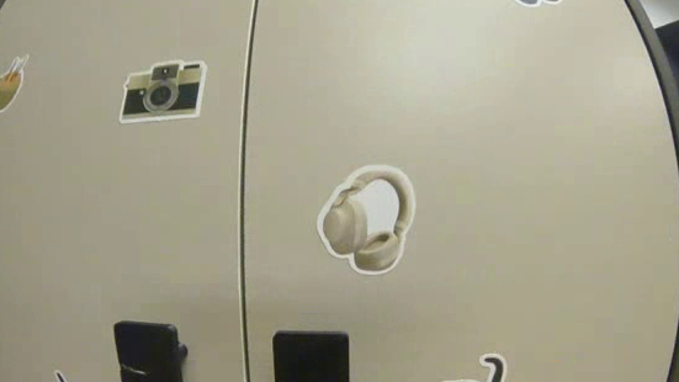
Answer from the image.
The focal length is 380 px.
What is the Euclidean distance between the spot at (369, 81) and the spot at (234, 226), in centimetres? Digits only. 10.1
The spot at (148, 88) from the spot at (184, 286), distance, in centimetres? Digits only. 12.5
is the spot at (407, 75) closer than 40 centimeters to the camera Yes
Tell me how far into the scene the spot at (369, 81) sits, measured from the camera. I need it in centimetres. Digits only. 17.7
How far apart, point to point, are the spot at (245, 219) and the spot at (271, 96), in centimetres? Digits only. 6.9
Can you tell how far the spot at (234, 226) is from the camera, in centimetres? Digits only. 16.5
